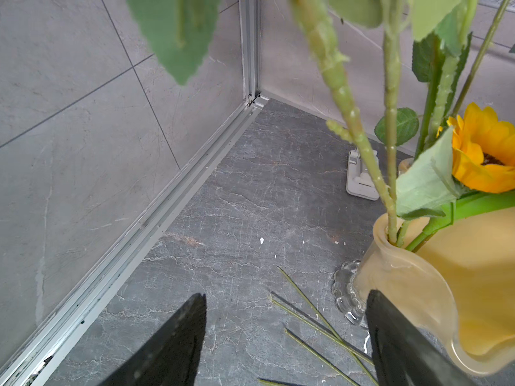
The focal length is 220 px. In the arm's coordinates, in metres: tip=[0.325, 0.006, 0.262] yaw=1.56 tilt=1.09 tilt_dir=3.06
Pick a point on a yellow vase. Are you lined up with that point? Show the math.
Yellow vase: at (499, 283)
Going straight down, the gripper lands at: (262, 335)
Error right in the image ≈ 0.182 m
Error up in the image ≈ 0.026 m
Image right, in the arm's axes = (cos(yaw), sin(yaw)) = (cos(1.56), sin(1.56)) = (0.011, 1.000)
Image up, in the arm's axes = (-sin(yaw), cos(yaw)) = (-1.000, 0.011)
Move = error right × image right + error up × image up = 0.182 × (0.011, 1.000) + 0.026 × (-1.000, 0.011) = (-0.024, 0.182) m
Goal = tip + move = (0.325, 0.006) + (-0.024, 0.182) = (0.301, 0.188) m
Length of the move = √((-0.024)² + 0.182²) = 0.184 m
Lined up (within 0.02 m)? 0.184 ≥ 0.02, so no
